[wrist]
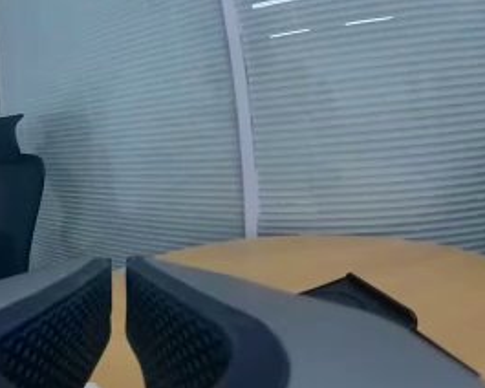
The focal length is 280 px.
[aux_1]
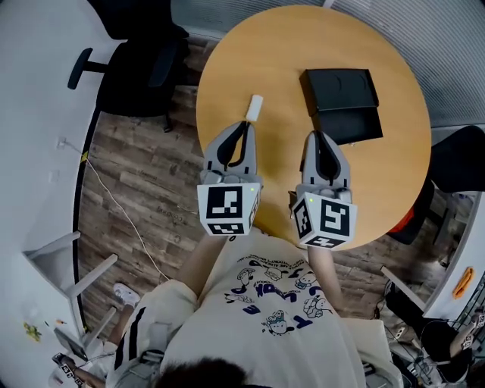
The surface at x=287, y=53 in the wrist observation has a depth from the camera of 70 centimeters.
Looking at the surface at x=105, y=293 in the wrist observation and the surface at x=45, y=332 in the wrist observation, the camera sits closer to the surface at x=45, y=332 in the wrist observation.
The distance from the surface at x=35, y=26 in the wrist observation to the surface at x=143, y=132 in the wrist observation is 68 centimeters.
